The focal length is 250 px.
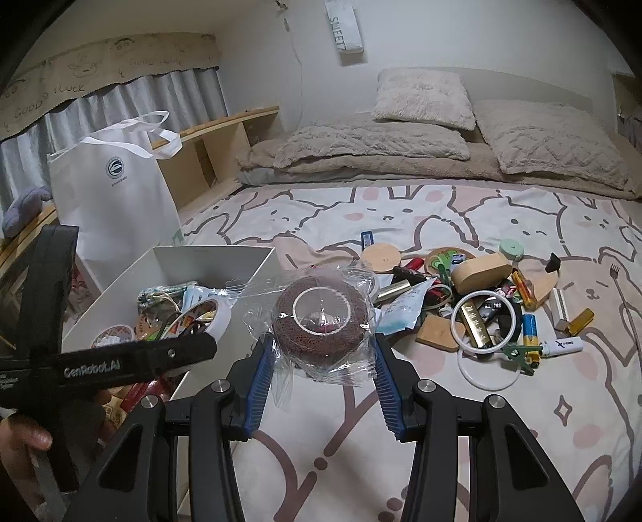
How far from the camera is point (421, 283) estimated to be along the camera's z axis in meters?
0.305

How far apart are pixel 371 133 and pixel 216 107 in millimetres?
947

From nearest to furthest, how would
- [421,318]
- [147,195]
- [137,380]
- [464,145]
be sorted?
[137,380]
[421,318]
[147,195]
[464,145]

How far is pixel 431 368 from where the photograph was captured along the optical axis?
240 mm

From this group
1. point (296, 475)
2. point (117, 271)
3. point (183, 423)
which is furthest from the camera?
point (117, 271)

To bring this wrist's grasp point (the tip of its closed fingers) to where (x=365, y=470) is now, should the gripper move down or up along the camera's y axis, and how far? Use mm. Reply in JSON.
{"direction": "down", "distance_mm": 137}

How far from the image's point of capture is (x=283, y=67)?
91.6 cm

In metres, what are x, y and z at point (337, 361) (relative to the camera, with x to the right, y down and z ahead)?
(0.007, 0.040, 0.113)

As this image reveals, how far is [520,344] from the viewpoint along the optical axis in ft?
0.723

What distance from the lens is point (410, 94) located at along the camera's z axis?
685 mm

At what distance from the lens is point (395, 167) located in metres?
0.701

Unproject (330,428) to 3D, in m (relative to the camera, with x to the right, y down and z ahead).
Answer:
(0.006, 0.151, 0.213)

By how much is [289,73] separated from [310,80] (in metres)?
0.128

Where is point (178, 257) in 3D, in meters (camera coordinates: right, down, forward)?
(-0.242, -0.031, 0.362)

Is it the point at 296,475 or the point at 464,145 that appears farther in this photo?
the point at 464,145

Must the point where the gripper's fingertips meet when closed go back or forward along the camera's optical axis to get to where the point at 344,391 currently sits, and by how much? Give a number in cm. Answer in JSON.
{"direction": "forward", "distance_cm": 11.6}

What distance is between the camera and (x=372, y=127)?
741 mm

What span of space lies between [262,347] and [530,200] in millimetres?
687

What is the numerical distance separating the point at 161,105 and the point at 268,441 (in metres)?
1.276

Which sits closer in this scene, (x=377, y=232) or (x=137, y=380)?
(x=137, y=380)

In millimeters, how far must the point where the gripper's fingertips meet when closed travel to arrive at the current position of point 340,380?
22

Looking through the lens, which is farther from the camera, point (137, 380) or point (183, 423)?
point (137, 380)

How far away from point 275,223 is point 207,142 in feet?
2.442

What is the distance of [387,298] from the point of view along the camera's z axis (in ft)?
1.096

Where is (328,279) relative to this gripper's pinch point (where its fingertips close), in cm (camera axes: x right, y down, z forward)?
(0.1, -3.5, 0.2)

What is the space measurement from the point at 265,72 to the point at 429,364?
1435 millimetres

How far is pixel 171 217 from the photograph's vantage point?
513 mm
